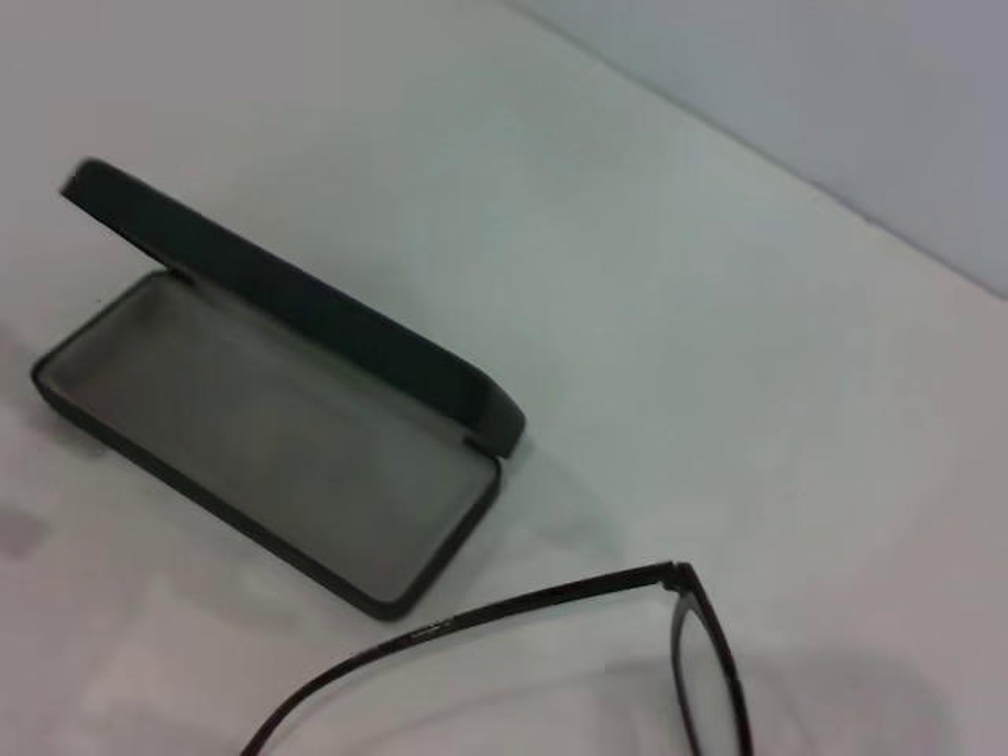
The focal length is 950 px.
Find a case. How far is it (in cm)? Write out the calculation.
Location: (337, 437)
Opposite edges: (116, 301), (475, 524)
Apparent size = sqrt((475 - 116)**2 + (524 - 301)**2) = 423 px
Physical size ~ 15.7 cm
Distance from the camera = focal length * physical size / apparent size = 950 * 15.7 / 423 = 35.3 cm
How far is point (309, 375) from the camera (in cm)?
34.2
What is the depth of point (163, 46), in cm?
43.6
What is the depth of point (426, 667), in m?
0.295
